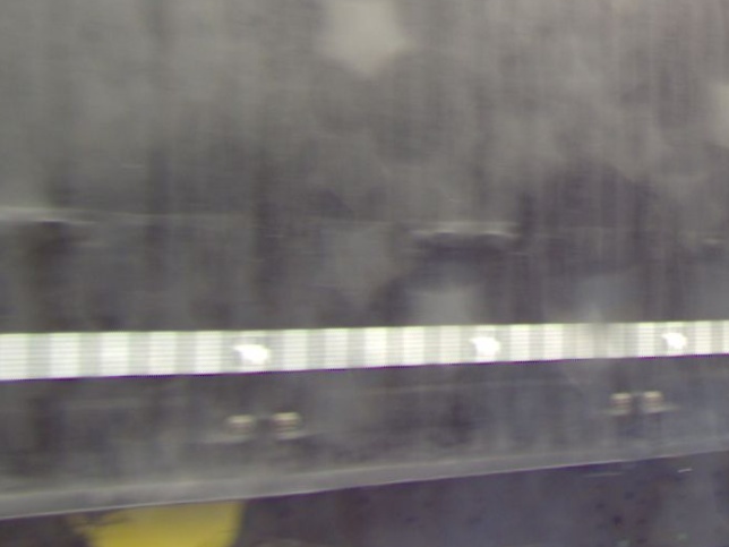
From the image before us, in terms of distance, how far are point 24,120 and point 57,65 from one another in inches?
2.9

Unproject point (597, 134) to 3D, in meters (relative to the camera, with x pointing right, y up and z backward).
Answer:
(0.35, 0.20, -1.65)

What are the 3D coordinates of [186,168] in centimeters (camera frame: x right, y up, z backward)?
(-21, 13, -149)

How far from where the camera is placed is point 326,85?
1.54 m

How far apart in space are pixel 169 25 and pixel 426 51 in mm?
331

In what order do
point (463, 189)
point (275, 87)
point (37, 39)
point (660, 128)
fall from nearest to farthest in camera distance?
point (37, 39), point (275, 87), point (463, 189), point (660, 128)

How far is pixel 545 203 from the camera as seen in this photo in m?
1.66

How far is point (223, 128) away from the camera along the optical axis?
1488mm

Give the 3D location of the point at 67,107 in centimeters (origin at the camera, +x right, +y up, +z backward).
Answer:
(-34, 19, -143)

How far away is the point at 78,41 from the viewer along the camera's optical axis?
4.60 feet

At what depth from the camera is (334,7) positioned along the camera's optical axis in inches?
59.6

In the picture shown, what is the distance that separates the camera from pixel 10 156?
4.62ft

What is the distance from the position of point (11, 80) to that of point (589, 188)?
785mm

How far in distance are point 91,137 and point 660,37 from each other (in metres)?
0.81

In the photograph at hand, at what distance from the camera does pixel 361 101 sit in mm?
1539

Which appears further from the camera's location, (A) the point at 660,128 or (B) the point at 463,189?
(A) the point at 660,128

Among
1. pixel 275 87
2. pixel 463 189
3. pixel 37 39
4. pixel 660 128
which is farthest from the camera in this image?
pixel 660 128

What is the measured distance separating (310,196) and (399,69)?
21 centimetres

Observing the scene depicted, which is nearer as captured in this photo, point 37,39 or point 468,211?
point 37,39

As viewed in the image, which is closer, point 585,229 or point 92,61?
point 92,61

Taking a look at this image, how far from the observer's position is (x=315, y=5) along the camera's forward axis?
1.51 m

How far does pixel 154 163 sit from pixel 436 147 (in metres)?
0.37

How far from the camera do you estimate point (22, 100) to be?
1.41 metres
